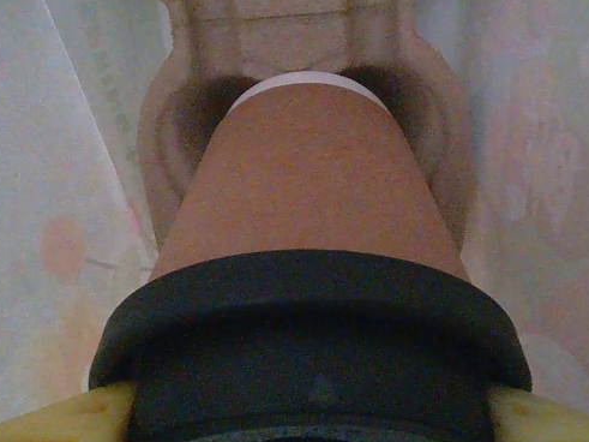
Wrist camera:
The pulp carrier located at (284, 0) — depth? Reply in plain English.

0.140m, roughly.

Could you tell me how far apart the spot at pixel (524, 300) and the black lid located at (308, 312) really are? Reply in plain English.

The distance is about 0.182m.

At what distance from the camera does the spot at pixel (524, 300) appear? Reply in plain English.

Maybe 0.215m.

Find the distance between the pulp carrier located at (284, 0) and the cup located at (308, 180). Reply in plain English.

About 0.073m, straight-line.

Depth-wise, how much farther is the spot at pixel (581, 36) than the black lid located at (308, 312)? Reply in plain English.

Something like 0.099m.

How far is the spot at pixel (581, 36) to the spot at pixel (492, 413)? Reply in plain English.

Looks like 0.149m.

Kindly provide the distance between the spot at pixel (32, 57) and the spot at pixel (14, 264). Reply in plain English.

roughly 0.097m

